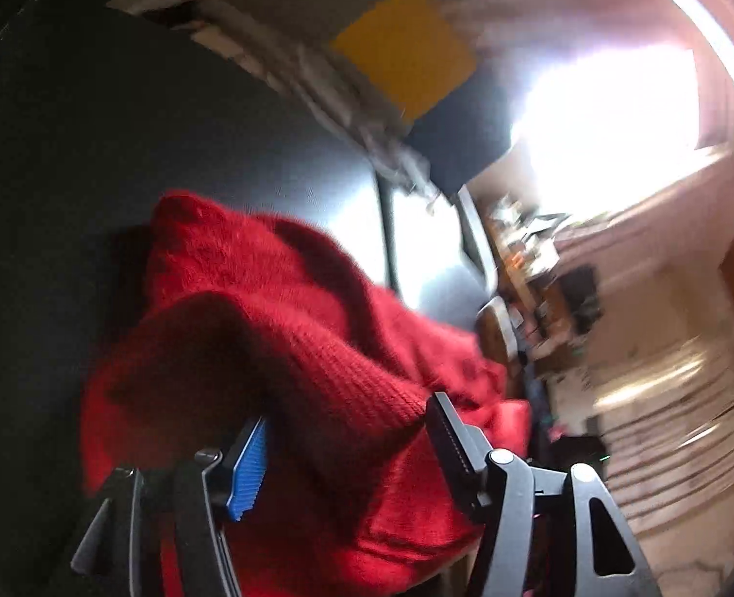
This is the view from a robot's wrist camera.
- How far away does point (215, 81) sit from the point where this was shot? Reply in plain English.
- Approximately 217 millimetres.
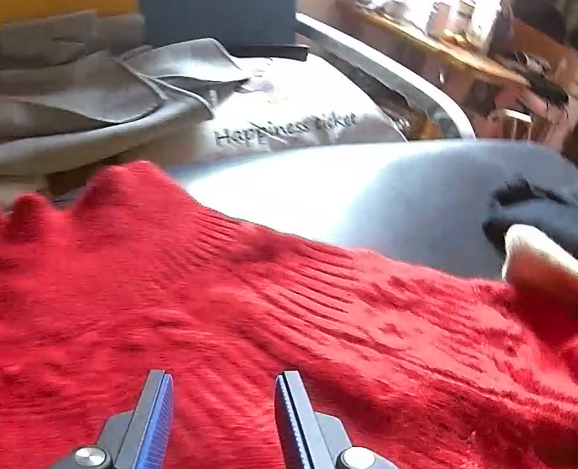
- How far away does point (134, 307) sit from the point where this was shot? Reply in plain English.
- Approximately 169 millimetres.
